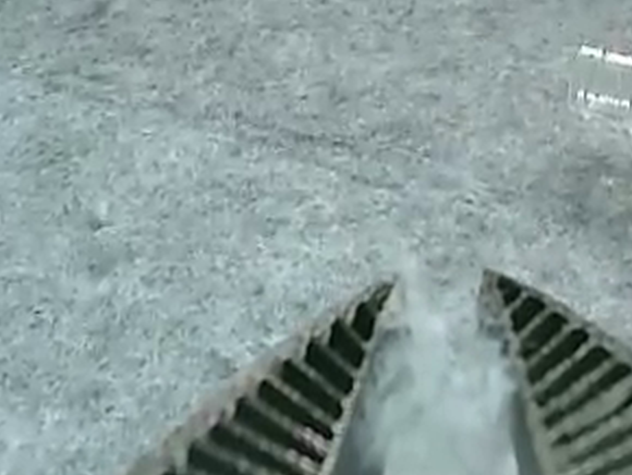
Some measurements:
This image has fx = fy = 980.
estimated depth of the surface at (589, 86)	24.2 cm
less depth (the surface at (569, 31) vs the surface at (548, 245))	The surface at (548, 245)
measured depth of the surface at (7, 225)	25.1 cm
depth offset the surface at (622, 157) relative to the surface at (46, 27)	-6.0 cm
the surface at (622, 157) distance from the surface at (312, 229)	7.6 cm
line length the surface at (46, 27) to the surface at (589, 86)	15.3 cm
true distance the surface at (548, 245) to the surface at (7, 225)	12.9 cm
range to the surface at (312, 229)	23.4 cm
